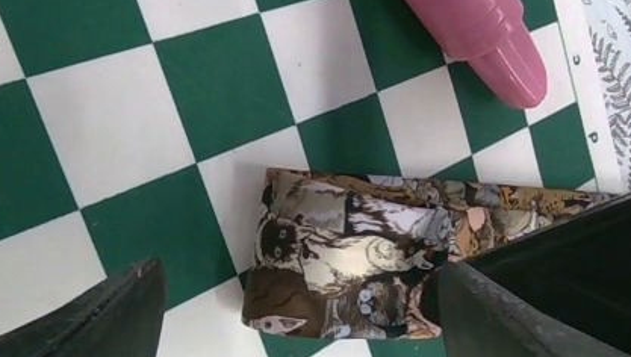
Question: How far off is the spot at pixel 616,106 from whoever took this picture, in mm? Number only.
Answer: 318

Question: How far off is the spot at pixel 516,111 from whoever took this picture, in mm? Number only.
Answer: 274

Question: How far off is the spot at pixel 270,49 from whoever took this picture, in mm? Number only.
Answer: 209

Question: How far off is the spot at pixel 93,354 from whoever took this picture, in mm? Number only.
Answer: 100

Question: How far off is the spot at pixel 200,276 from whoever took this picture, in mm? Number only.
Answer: 194

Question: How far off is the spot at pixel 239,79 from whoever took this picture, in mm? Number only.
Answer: 203

